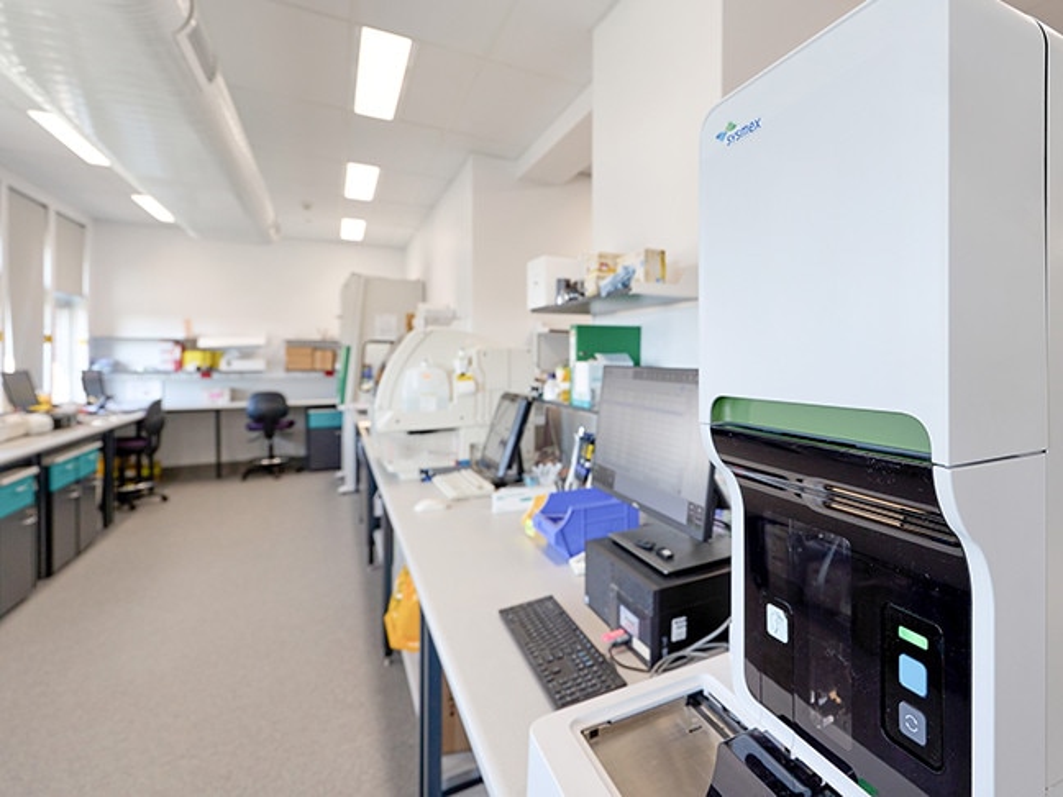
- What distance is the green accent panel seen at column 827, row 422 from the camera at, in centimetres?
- I'd estimate 73.1 cm.
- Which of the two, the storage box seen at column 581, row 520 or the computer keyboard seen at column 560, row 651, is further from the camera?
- It's the storage box.
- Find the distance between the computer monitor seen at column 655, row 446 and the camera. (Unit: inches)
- 52.7 in, roughly.
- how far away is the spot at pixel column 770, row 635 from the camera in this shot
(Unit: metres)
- The spot at pixel column 770, row 635 sits about 0.837 m away.
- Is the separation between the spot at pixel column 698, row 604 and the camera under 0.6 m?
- No
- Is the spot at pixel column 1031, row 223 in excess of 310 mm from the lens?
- Yes
